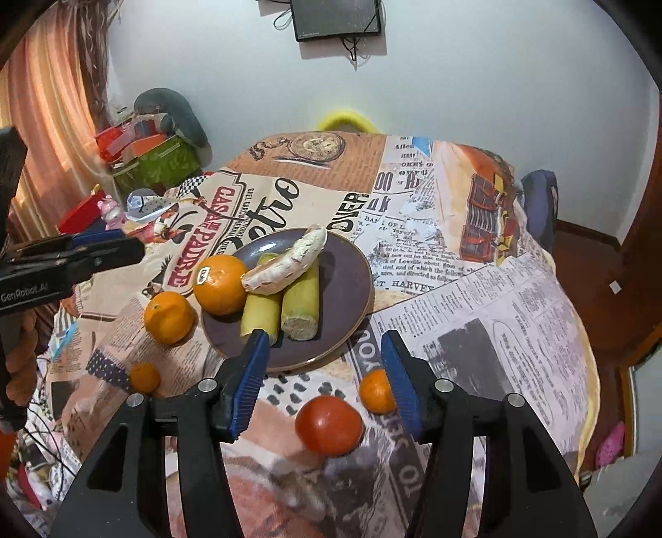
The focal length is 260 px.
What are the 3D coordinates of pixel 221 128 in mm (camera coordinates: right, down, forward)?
(-619, -887, 1283)

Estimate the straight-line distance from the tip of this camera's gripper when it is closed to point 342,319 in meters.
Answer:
0.115

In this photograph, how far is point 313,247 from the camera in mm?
243

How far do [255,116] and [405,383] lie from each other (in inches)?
59.38

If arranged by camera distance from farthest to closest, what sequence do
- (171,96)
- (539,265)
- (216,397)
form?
(171,96), (539,265), (216,397)

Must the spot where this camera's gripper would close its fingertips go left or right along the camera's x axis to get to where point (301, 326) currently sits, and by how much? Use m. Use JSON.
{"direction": "left", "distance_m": 0.021}

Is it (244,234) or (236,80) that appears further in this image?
(236,80)

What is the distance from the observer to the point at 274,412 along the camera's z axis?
19.5cm

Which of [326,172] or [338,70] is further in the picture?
[338,70]

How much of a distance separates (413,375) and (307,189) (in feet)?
1.419

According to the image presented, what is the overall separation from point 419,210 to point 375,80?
0.986 meters

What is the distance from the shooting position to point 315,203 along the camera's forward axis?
44.0cm

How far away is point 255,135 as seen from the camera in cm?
129.1

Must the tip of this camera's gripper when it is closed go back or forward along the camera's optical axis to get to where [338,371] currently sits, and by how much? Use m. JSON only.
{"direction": "forward", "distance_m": 0.090}

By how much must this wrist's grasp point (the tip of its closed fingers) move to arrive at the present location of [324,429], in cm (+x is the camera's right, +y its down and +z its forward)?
(-0.1, 7.1, 2.5)

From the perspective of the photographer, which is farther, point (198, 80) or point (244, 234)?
point (198, 80)

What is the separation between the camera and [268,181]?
477mm

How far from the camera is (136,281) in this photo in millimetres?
324

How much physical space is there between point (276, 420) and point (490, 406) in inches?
6.99

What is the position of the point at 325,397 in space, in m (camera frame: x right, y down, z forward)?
(0.002, 0.091, 0.175)

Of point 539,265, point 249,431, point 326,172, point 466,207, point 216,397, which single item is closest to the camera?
point 216,397

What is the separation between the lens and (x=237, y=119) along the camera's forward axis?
4.045ft

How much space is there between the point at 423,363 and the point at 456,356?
0.158 meters

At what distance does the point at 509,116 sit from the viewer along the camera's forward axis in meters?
0.818

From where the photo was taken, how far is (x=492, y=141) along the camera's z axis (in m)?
0.955

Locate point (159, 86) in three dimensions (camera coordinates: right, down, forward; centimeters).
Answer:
(-108.6, -123.7, 107.6)

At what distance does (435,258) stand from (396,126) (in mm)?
1080
